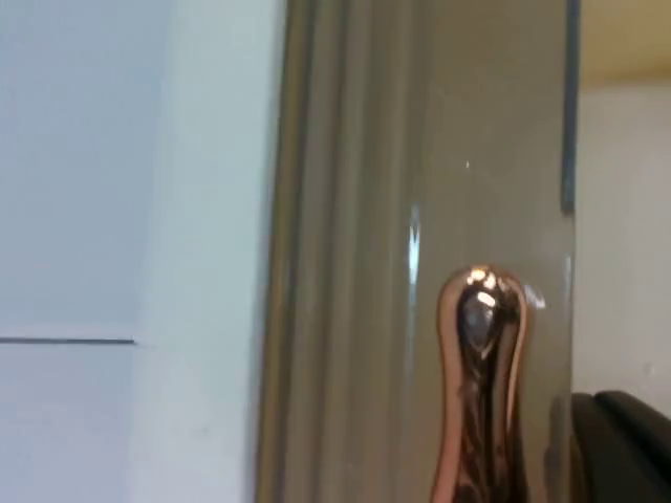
> Roughly how far is the spot at pixel (110, 253) from the spot at pixel (610, 139) in the actual scene?
29.1cm
> Could you work out the distance between the spot at pixel (648, 342) and the spot at pixel (121, 281)?
29.7cm
> Which is nearest the camera out of the spot at pixel (648, 342) and the spot at pixel (78, 417)?
the spot at pixel (648, 342)
